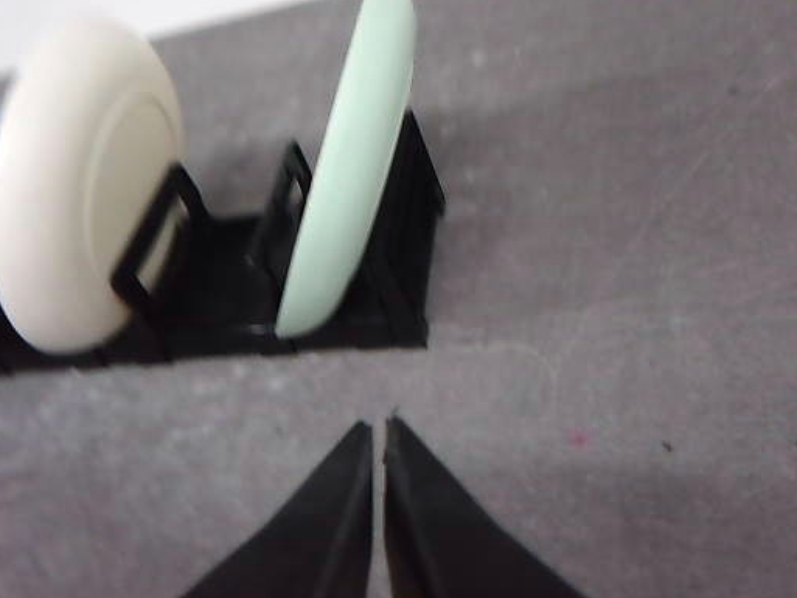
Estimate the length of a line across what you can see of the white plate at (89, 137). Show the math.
True size ≈ 17.4 cm
Edges: (24, 337), (125, 29)
Apparent size = √((125 − 24)² + (337 − 29)²) = 324 px
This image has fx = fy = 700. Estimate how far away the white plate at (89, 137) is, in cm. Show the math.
Depth = focal length × true size / apparent size = 700 × 17.4 / 324 = 37.6 cm
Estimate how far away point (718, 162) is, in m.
0.40
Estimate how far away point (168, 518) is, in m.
0.37
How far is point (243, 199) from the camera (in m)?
0.54
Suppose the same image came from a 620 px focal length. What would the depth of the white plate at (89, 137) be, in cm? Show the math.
Depth = focal length × true size / apparent size = 620 × 17.4 / 324 = 33.3 cm
